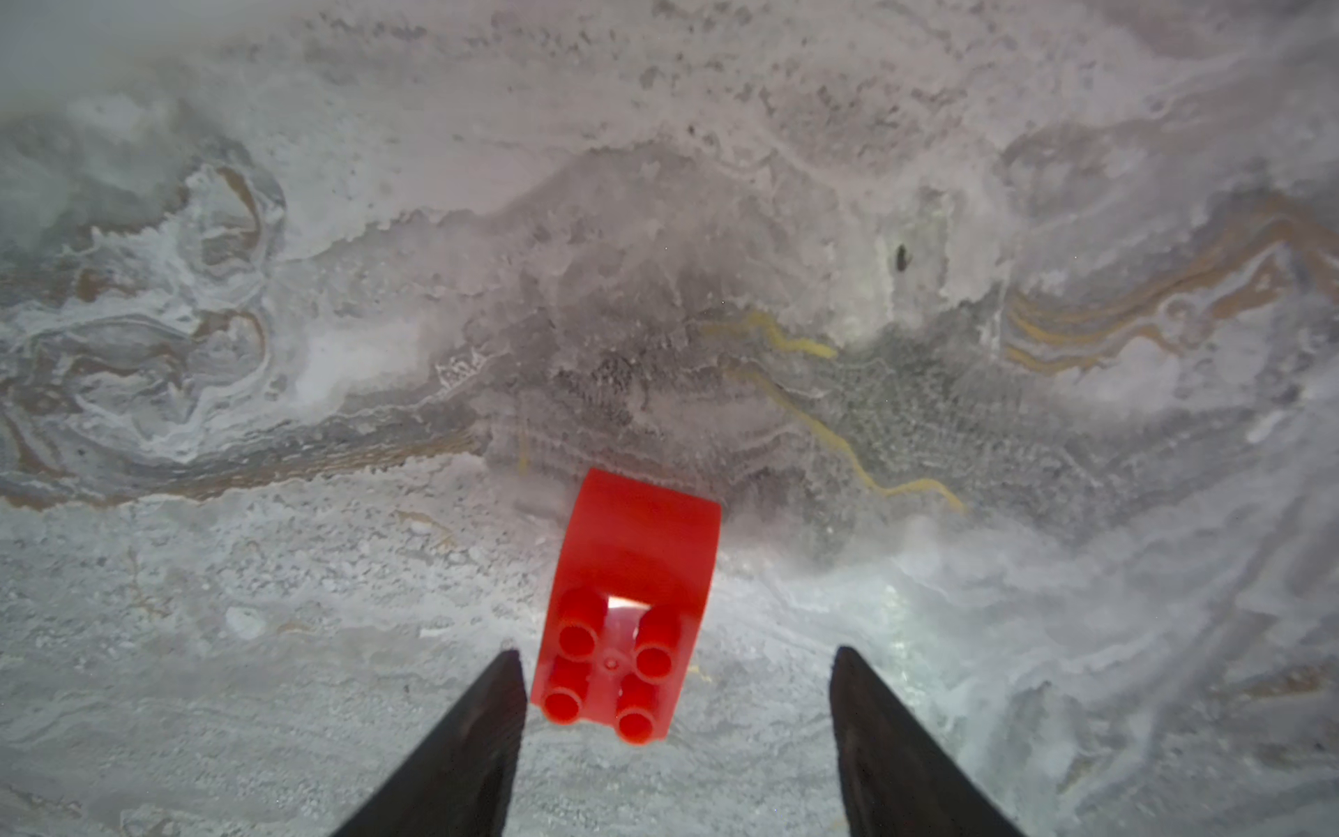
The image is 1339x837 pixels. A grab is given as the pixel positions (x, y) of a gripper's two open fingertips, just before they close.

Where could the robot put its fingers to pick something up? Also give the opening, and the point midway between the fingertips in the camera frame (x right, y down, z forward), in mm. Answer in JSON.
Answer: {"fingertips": [[517, 559], [741, 619]], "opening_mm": 55, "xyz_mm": [-10, 40, 111]}

